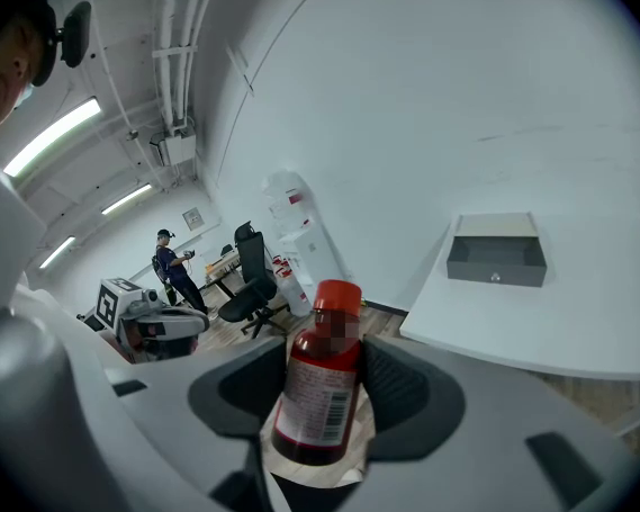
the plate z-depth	Plate not visible.
less depth (the upright small bottle vs pixel [397, 325])	The upright small bottle.
camera-to-pixel [313, 119] distance	82cm.
viewer distance to pixel [170, 302]	187cm.
